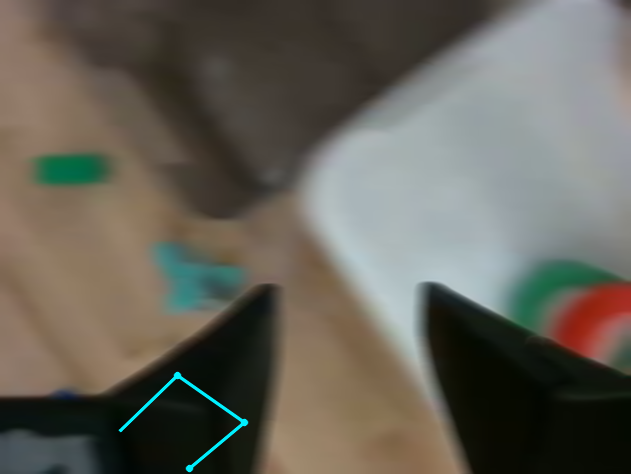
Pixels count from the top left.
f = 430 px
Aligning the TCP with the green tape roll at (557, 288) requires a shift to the right.
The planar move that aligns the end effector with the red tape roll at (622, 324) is 0.161 meters right and 0.074 meters down.
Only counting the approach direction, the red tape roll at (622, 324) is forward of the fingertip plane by 0.111 meters.
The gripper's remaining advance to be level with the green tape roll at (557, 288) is 0.124 meters.
